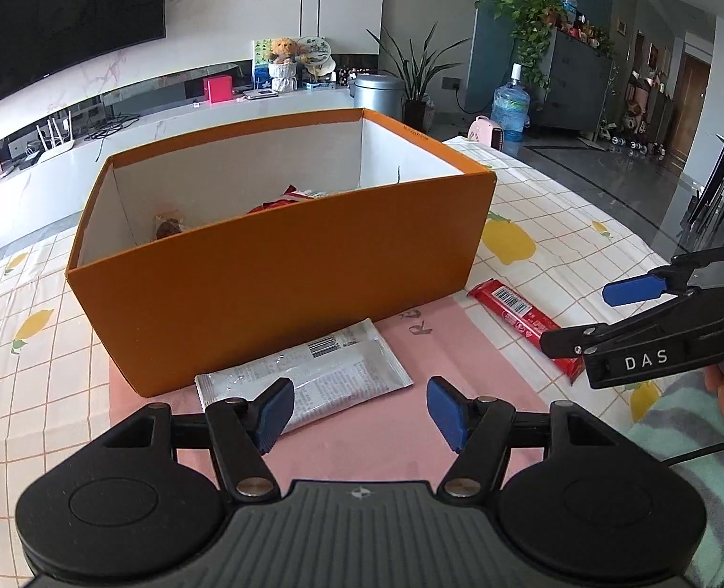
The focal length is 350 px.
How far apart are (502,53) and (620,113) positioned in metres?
1.993

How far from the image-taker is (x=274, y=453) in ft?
0.609

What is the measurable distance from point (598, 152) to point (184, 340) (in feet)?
11.246

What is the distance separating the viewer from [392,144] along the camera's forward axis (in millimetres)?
339

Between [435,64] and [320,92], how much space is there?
2.987 feet

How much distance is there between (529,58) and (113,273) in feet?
9.237

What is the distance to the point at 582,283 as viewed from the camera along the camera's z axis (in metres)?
0.323

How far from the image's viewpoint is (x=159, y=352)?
0.626ft

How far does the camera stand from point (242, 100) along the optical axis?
1.361 m

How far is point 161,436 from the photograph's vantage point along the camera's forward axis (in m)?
0.071

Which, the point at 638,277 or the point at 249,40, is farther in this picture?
the point at 249,40

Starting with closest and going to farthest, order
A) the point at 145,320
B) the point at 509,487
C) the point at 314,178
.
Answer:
the point at 509,487, the point at 145,320, the point at 314,178

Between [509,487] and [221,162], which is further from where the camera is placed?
[221,162]

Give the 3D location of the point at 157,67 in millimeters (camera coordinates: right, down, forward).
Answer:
(-956, -1071, 1199)

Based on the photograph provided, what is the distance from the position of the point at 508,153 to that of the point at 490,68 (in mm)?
804

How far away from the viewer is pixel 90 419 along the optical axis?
0.181 metres

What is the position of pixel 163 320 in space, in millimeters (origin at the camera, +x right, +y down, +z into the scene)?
(-113, 14, 179)

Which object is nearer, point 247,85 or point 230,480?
point 230,480

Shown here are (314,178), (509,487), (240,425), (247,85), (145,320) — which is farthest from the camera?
(247,85)

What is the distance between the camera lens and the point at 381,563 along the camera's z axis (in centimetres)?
4.3

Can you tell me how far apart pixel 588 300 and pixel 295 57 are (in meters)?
1.735

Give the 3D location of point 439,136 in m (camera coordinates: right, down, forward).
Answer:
(0.473, -0.969, 1.978)

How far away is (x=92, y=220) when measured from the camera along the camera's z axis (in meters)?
0.192
